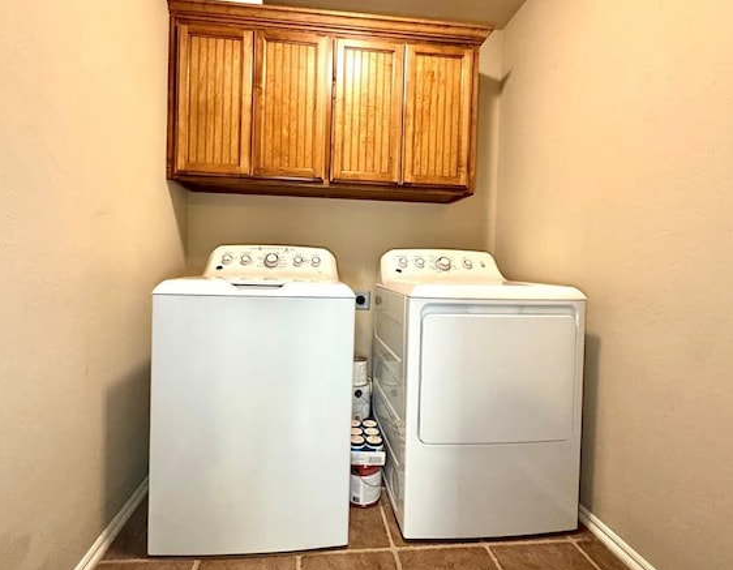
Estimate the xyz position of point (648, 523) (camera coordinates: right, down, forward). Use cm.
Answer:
(85, 72, 120)

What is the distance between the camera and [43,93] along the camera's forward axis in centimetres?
86

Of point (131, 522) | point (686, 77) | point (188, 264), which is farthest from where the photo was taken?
point (188, 264)

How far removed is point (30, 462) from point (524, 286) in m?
1.53

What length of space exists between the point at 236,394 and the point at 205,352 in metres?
0.16

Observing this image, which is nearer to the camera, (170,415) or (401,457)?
(170,415)

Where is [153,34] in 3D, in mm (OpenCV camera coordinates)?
(-861, -1009, 1446)

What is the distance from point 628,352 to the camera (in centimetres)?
128

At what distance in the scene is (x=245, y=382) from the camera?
3.77ft

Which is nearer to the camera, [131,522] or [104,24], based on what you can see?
[104,24]

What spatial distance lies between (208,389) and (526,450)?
42.3 inches

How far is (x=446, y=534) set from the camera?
51.7 inches

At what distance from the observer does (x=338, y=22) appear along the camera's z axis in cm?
168

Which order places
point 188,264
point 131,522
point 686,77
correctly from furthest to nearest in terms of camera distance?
point 188,264 → point 131,522 → point 686,77

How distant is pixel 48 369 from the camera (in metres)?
0.92

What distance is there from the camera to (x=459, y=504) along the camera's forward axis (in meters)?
1.30

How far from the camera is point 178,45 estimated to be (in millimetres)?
1596

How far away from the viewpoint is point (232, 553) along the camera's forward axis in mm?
1192

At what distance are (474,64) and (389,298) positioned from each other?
4.00ft

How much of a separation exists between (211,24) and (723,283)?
2.06 meters

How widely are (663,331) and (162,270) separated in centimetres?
187

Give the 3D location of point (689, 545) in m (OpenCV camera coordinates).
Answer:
(0.86, 0.70, 1.08)
